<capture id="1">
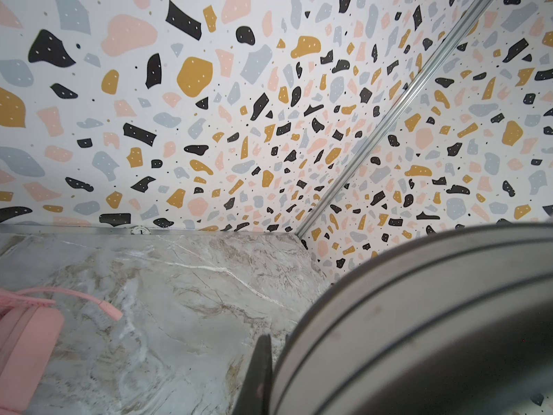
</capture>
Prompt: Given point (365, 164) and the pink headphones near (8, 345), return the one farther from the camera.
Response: Point (365, 164)

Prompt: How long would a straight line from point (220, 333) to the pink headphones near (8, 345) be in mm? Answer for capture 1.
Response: ~297 millimetres

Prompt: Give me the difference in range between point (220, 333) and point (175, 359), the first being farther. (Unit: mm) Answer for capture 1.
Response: ~77 millimetres

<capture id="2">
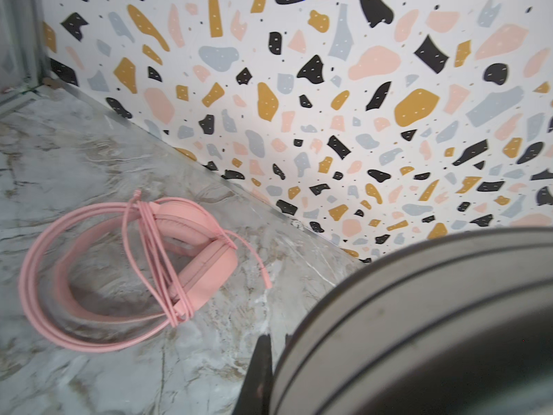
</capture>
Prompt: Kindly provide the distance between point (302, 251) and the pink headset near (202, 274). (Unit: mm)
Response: ~291 millimetres

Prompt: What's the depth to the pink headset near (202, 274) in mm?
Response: ~289 millimetres

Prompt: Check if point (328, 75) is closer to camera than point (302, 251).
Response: Yes

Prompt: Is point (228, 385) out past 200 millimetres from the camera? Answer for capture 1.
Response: Yes

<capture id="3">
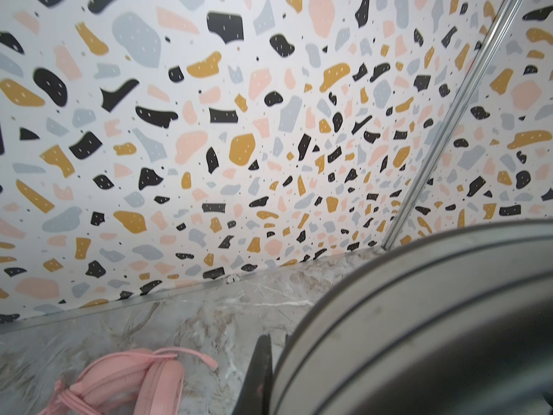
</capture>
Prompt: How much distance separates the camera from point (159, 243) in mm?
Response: ~509 millimetres

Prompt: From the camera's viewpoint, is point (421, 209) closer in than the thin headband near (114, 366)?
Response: No

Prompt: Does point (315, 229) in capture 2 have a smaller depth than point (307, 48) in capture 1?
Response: No

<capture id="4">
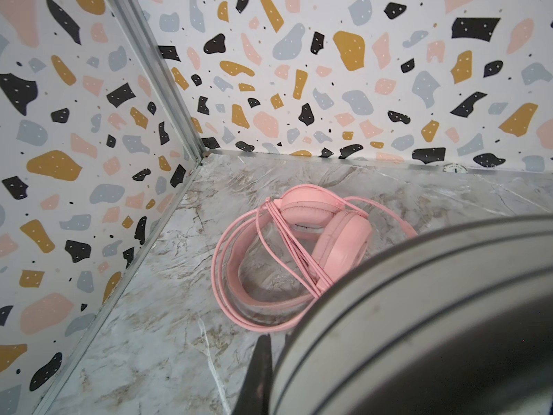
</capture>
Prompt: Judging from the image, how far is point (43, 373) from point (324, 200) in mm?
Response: ~493 millimetres

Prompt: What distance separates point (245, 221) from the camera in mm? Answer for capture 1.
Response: ~766 millimetres

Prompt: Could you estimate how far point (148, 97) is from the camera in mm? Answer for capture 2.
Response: ~451 millimetres

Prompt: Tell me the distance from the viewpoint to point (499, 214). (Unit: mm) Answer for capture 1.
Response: ~627 millimetres

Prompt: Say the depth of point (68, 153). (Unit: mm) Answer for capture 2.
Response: ~376 millimetres

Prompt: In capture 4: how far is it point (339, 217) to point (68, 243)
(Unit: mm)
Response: ~422 millimetres

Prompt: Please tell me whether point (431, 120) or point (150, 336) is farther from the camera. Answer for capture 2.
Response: Point (431, 120)

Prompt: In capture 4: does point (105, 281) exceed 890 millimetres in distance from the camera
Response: No

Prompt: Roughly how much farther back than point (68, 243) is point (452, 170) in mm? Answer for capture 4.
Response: ~67 millimetres

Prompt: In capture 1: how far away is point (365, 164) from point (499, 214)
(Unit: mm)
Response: ~402 millimetres

